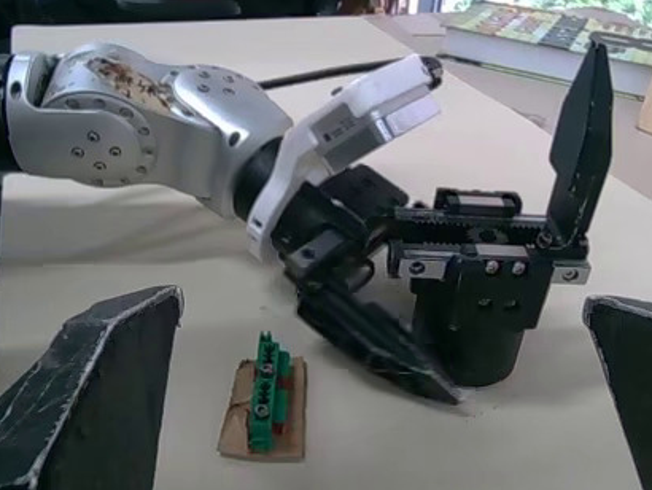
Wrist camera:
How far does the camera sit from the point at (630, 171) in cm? 44
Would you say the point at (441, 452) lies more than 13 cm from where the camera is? Yes
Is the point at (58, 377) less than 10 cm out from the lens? Yes
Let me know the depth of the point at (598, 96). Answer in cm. 19
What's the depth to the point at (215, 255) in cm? 32
